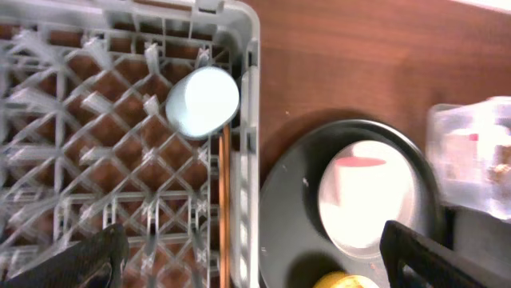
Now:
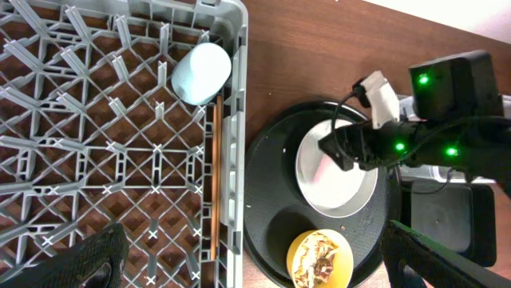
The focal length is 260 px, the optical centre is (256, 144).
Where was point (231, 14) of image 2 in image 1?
[237, 22]
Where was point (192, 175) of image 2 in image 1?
[195, 221]
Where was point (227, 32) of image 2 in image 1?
[233, 44]
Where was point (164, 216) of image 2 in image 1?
[163, 272]
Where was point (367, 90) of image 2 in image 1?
moved
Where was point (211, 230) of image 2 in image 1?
[220, 284]
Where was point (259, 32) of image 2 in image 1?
[274, 37]
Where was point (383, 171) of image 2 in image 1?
[421, 196]
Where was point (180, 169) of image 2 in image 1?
[181, 215]
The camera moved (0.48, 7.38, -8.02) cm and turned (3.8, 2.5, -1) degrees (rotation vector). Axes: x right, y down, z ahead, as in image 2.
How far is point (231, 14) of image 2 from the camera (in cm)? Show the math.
Same point in image 1: (237, 22)
Lens distortion: small
Without the rotation = (237, 22) rotated by (-3.8, -2.5, 1) degrees = (228, 42)
Disparity in y = 42 - 14 = 28 px
Pixels from centre = 42 - 144 = -102 px
Depth = (focal length * move down - pixels from centre * move ahead) / disparity = (260 * 7.38 - (-102) * (-8.02)) / 28 = (1918.8 - 818.04) / 28 = 1100.76 / 28 = 39.3 cm
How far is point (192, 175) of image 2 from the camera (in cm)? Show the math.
Same point in image 1: (195, 221)
Lens distortion: small
Without the rotation = (195, 221) rotated by (-3.8, -2.5, 1) degrees = (180, 240)
Disparity in y = 240 - 175 = 65 px
Pixels from centre = 240 - 144 = 96 px
Depth = (focal length * move down - pixels from centre * move ahead) / disparity = (260 * 7.38 - 96 * (-8.02)) / 65 = (1918.8 - (-769.92)) / 65 = 2688.72 / 65 = 41.4 cm
